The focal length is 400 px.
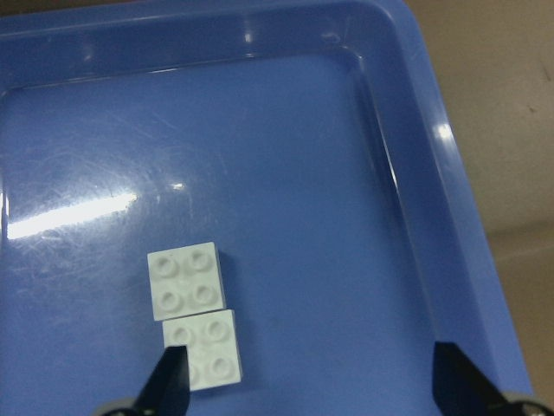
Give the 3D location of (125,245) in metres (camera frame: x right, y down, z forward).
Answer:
(-0.081, 0.020, 0.212)

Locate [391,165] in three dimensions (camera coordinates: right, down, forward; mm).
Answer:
(65, -25, 232)

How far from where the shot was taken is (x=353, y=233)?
8.67 inches

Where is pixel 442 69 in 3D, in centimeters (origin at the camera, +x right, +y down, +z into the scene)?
(10.3, -8.7, 25.4)

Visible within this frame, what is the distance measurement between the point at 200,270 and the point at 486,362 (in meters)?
0.137

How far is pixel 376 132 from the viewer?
0.237 m

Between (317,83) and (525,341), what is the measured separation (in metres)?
0.183

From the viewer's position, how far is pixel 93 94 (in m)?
0.235

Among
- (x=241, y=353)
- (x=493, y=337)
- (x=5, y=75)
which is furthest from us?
(x=5, y=75)

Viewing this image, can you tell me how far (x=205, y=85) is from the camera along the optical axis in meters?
0.240

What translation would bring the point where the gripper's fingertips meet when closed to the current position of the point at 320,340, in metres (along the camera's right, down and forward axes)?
(0.009, 0.009, 0.044)

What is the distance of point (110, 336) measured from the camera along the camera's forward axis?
0.200 m

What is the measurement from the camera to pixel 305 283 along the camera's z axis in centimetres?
21.2

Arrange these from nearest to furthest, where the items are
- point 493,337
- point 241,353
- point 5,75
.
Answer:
point 493,337 < point 241,353 < point 5,75

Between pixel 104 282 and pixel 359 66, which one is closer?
pixel 104 282

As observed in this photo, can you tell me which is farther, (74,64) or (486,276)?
(74,64)

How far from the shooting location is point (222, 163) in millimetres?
227

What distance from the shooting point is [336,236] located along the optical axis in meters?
0.219

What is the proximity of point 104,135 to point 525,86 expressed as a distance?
10.17 inches

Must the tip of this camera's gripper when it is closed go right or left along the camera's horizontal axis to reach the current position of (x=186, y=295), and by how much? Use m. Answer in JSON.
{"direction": "left", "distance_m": 0.055}

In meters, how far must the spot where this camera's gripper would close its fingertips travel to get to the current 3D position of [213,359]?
0.047

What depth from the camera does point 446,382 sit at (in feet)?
0.441

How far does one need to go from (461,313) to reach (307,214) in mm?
90

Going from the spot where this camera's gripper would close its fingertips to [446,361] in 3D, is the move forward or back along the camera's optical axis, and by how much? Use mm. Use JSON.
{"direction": "back", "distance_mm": 26}

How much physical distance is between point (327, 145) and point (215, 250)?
0.089m

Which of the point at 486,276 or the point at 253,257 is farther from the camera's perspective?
the point at 253,257

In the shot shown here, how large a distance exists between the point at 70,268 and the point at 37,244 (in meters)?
0.022
